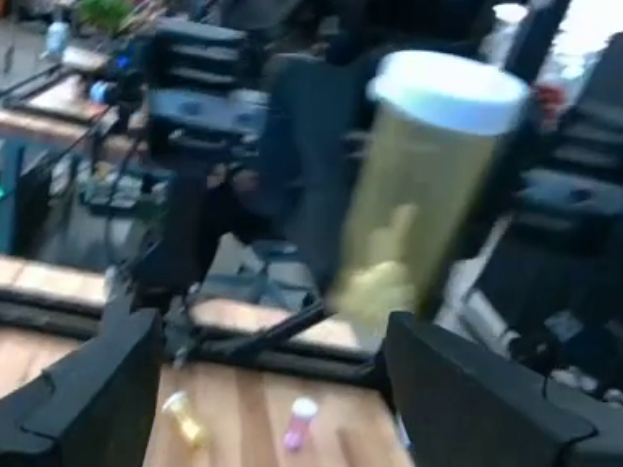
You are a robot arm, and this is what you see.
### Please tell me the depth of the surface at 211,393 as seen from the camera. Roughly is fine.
67 centimeters

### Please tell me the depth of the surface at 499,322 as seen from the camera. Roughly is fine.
321 centimeters

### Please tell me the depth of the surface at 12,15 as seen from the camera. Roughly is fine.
477 centimeters

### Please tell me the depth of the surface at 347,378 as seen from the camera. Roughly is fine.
78 centimeters

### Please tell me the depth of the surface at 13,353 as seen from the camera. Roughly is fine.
61 centimeters

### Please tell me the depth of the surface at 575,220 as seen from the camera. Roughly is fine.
19 centimeters

